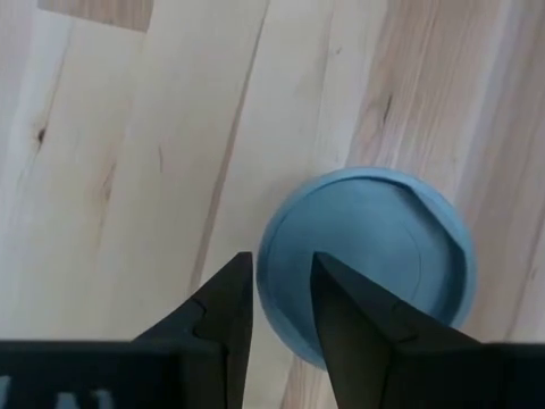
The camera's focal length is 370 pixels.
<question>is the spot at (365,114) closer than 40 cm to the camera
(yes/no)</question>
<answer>yes</answer>
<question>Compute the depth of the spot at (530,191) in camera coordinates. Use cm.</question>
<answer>14.4 cm</answer>
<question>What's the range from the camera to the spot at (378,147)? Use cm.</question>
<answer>14.3 cm</answer>
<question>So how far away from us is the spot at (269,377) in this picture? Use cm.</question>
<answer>14.6 cm</answer>
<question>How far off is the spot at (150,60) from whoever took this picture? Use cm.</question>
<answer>14.2 cm</answer>
